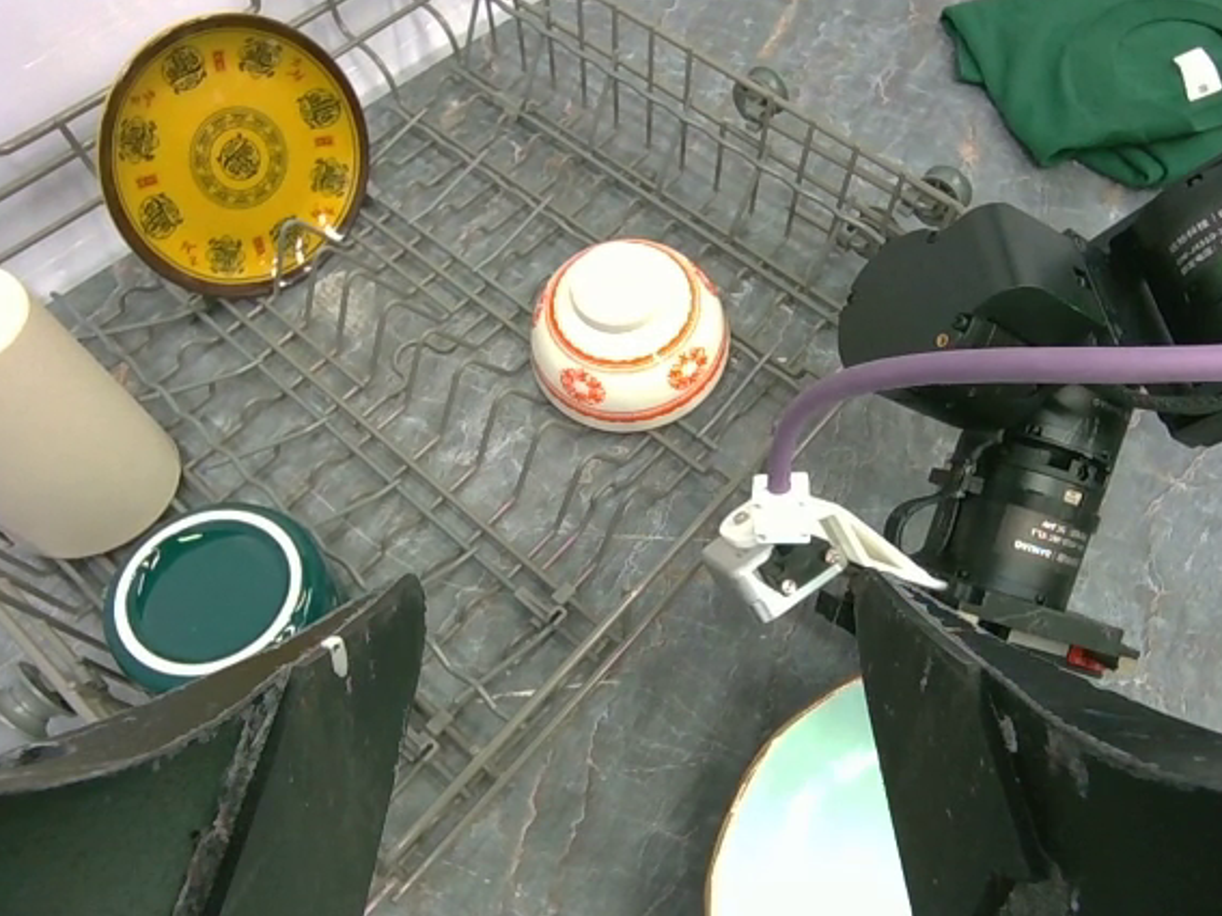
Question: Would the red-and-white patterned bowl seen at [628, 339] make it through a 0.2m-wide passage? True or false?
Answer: true

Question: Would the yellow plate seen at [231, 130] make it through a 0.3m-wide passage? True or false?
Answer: true

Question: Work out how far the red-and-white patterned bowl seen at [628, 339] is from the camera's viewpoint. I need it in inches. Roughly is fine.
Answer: around 17in

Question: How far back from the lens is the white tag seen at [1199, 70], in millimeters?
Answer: around 593mm

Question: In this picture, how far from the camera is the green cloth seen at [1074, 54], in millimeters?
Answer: around 595mm

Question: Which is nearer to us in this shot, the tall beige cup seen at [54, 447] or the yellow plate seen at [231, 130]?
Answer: the tall beige cup

